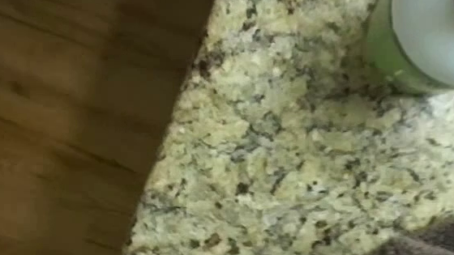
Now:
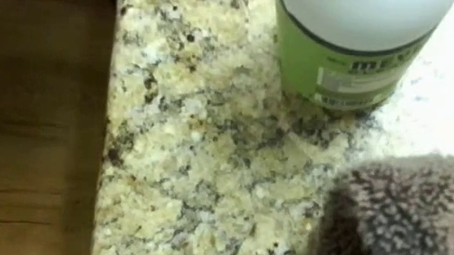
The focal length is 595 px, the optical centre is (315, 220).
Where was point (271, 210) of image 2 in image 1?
[319, 153]
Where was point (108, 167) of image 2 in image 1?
[195, 75]
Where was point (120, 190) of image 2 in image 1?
[201, 98]
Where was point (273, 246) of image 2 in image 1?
[312, 183]
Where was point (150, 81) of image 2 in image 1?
[251, 11]
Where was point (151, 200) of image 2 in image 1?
[224, 115]
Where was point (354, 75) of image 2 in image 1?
[426, 85]
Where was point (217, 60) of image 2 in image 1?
[314, 10]
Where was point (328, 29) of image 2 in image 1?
[419, 58]
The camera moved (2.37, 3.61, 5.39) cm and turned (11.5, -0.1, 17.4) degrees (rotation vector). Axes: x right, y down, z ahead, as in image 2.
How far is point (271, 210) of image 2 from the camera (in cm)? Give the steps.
Same point in image 1: (319, 153)
Lens distortion: small
Without the rotation = (319, 153) rotated by (-11.5, 0.1, -17.4) degrees = (318, 273)
Parallax in y = 273 − 210 = 63 px
Pixels from centre = 273 − 220 = 53 px
Depth = (focal length × move down − pixels from centre × move ahead) ÷ parallax = (595 × 3.61 − 53 × 5.39) ÷ 63 = (2147.95 − 285.67) ÷ 63 = 1862.28 ÷ 63 = 29.6 cm
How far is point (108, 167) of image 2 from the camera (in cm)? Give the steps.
Same point in image 1: (195, 75)
Lens distortion: small
Without the rotation = (195, 75) rotated by (-11.5, 0.1, -17.4) degrees = (179, 236)
Parallax in x = 179 − 108 = 71 px
Pixels from centre = 179 − 315 = -136 px
Depth = (focal length × move right − pixels from centre × move ahead) ÷ parallax = (595 × 2.37 − (-136) × 5.39) ÷ 71 = (1410.15 − (-733.04)) ÷ 71 = 2143.19 ÷ 71 = 30.2 cm
